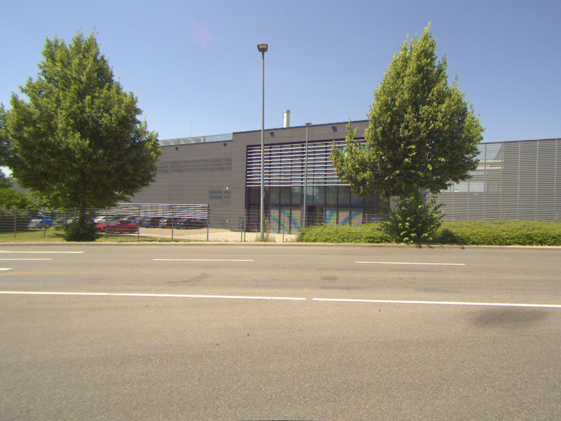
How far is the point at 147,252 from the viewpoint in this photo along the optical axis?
1118cm

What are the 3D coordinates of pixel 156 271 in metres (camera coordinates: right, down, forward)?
(-2.87, 1.36, 8.02)

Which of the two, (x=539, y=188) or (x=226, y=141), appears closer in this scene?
(x=539, y=188)

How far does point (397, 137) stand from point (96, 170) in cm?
1377

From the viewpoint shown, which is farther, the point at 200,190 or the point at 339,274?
the point at 200,190

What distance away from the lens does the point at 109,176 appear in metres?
16.6

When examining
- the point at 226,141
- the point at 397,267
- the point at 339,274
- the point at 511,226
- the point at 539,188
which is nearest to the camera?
the point at 339,274

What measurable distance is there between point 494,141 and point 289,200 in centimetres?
2060

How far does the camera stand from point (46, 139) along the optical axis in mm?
14836

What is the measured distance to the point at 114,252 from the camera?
10883 millimetres

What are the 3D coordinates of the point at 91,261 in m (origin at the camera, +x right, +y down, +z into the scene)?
(-5.04, 1.32, 9.21)

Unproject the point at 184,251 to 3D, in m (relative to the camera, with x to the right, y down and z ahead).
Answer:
(-3.15, 1.28, 11.33)

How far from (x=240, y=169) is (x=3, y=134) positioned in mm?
27374

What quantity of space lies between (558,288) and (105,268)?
31.2ft

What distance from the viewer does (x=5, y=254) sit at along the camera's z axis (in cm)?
1027

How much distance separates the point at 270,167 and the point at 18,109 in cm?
2732

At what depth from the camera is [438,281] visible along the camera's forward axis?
23.0 ft

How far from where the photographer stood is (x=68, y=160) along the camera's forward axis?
15.4m

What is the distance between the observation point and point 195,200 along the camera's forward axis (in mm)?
49273

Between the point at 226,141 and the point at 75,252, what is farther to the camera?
the point at 226,141

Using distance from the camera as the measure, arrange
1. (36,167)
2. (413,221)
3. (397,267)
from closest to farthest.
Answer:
(397,267) → (413,221) → (36,167)

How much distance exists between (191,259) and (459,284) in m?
6.79

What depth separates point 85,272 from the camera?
7526 mm
